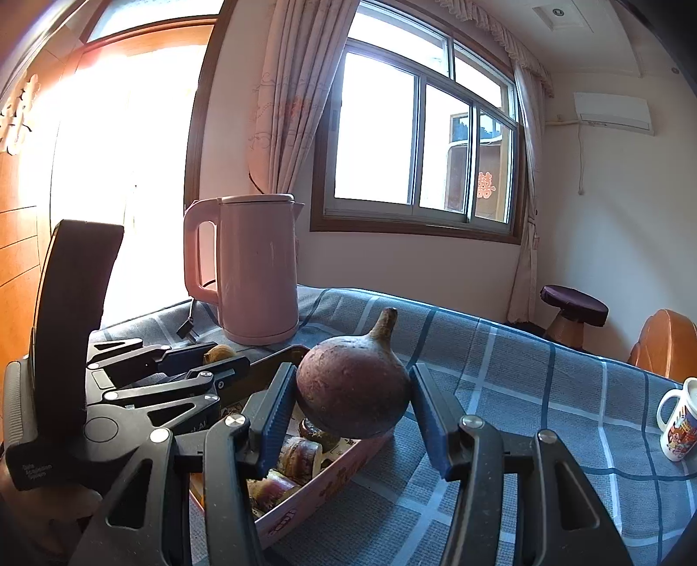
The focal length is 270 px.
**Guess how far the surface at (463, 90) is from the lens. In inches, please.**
~49.9 inches

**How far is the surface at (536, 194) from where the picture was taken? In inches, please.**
~68.0 inches

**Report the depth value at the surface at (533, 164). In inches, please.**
~62.8 inches

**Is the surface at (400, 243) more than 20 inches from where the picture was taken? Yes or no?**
yes

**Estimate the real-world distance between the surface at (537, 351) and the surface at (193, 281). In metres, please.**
~0.532 metres

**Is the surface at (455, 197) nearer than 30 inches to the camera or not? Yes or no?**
no

